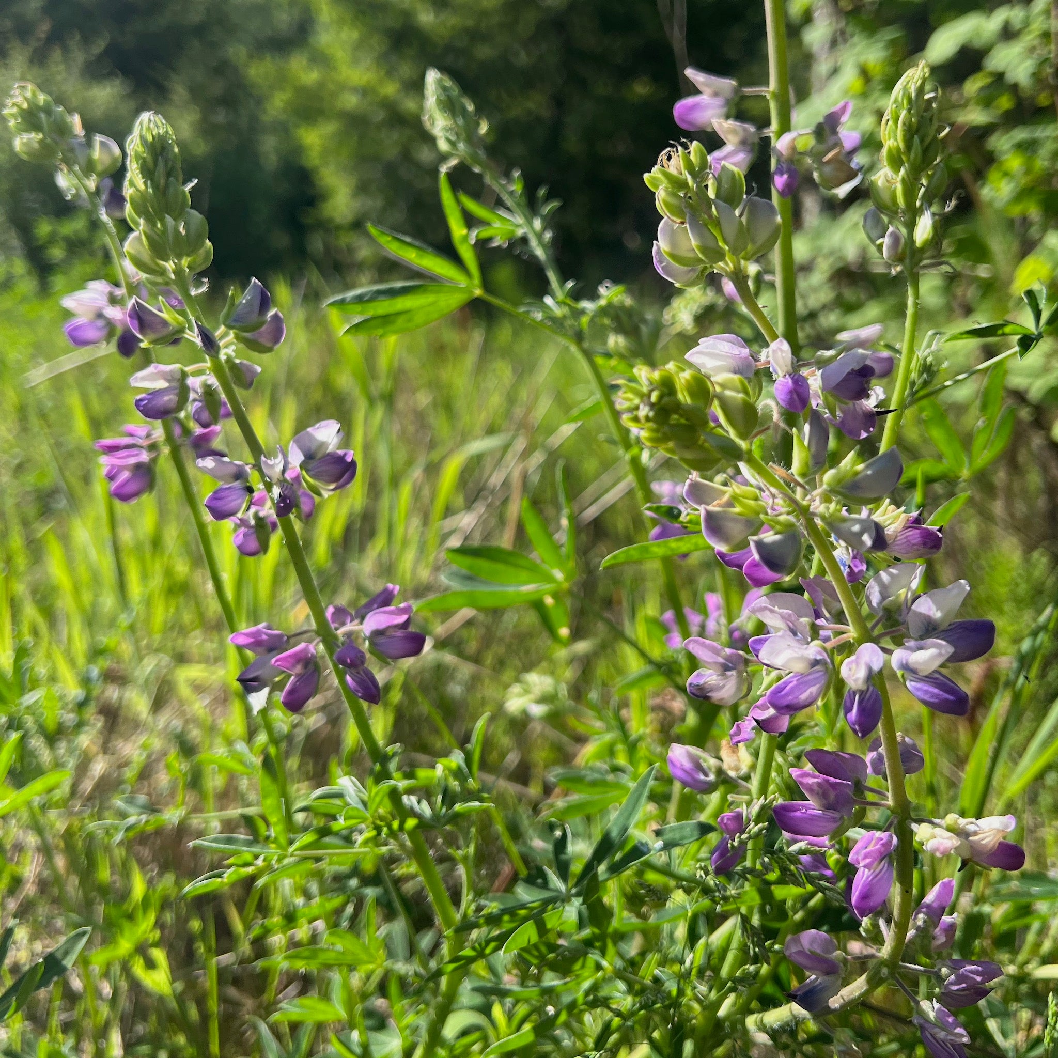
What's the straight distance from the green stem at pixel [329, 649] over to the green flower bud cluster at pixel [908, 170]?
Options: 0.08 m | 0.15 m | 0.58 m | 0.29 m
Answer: 0.15 m
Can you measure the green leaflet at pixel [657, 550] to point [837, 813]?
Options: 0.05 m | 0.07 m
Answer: 0.07 m
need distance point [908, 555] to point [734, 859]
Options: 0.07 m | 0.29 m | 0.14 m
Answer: 0.07 m
